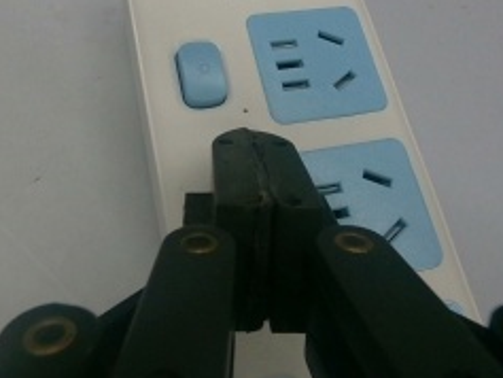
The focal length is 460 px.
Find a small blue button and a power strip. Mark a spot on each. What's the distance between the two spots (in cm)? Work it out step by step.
Small blue button: at (200, 62), depth ≈ 12.2 cm
Power strip: at (259, 58), depth ≈ 12.6 cm
Offset in the image plane ≈ 1.6 cm
Depth offset = 12.6 − 12.2 = 0.4 cm
Distance = √(offset in the image plane² + depth offset²) = √(1.6² + 0.4²) = 1.6 cm
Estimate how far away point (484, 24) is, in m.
0.18
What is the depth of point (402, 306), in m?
0.06
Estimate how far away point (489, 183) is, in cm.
15.7
